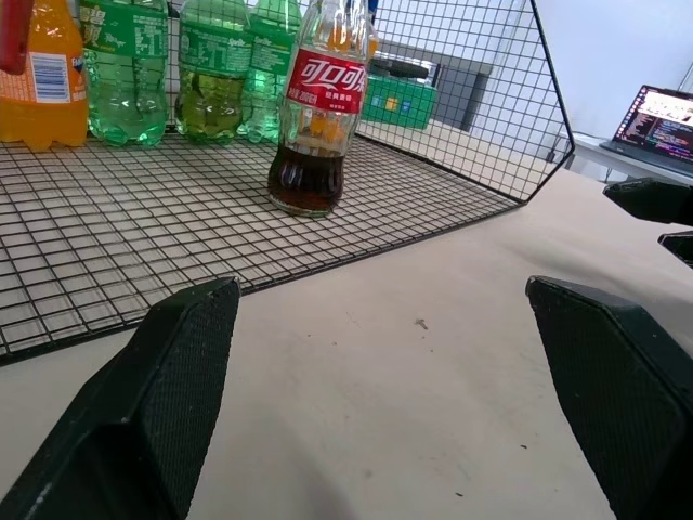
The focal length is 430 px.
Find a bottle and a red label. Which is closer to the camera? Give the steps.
Bottle: at (123, 31), depth ≈ 30.7 cm
Red label: at (326, 81), depth ≈ 27.8 cm
Comparison: 27.8 < 30.7
Answer: red label
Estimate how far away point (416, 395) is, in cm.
17.2
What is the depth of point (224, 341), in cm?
9.1
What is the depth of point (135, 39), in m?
0.31
